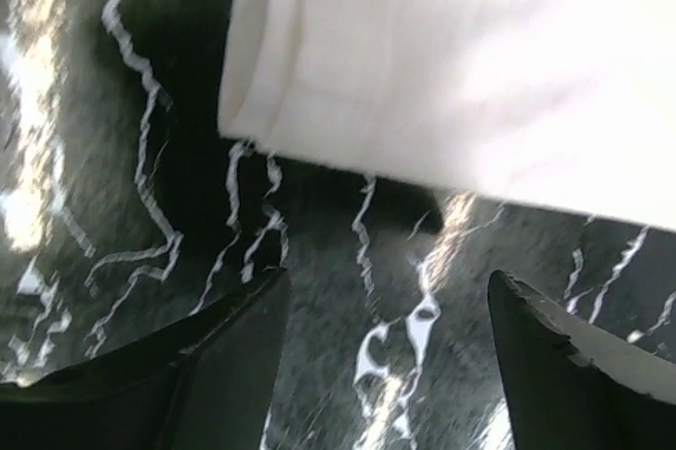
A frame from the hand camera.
**Question:** Say the depth of the cream t-shirt at column 528, row 46. Answer in cm. Digits only.
**Answer:** 14.1

**Question:** The gripper needs to line up with the cream t-shirt at column 528, row 46; what side-to-side move does that take (cm)? Digits only. Use signs: + is left.
**Answer:** -3.7

